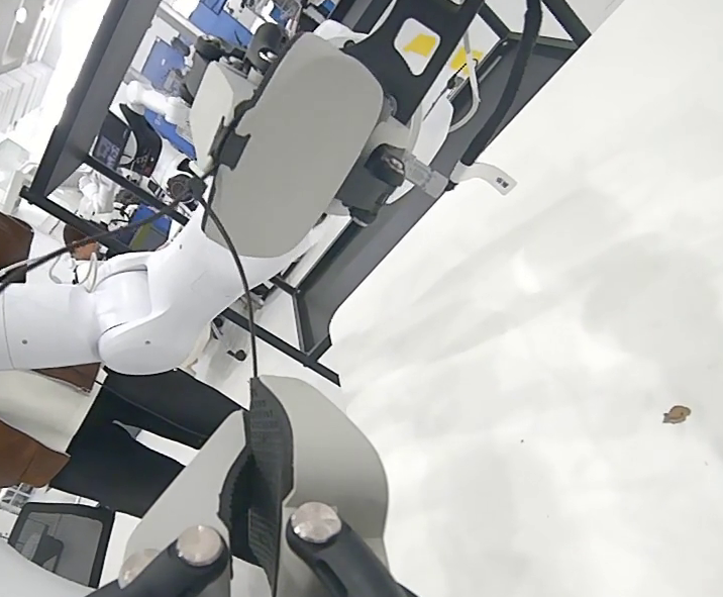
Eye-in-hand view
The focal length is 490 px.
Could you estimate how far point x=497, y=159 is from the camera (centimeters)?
57.4cm
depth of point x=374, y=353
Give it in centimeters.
55.8cm
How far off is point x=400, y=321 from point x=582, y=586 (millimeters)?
317mm
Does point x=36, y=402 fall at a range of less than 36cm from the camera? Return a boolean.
false
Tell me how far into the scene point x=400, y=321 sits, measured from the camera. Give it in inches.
21.8in
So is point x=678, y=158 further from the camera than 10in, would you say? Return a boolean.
true
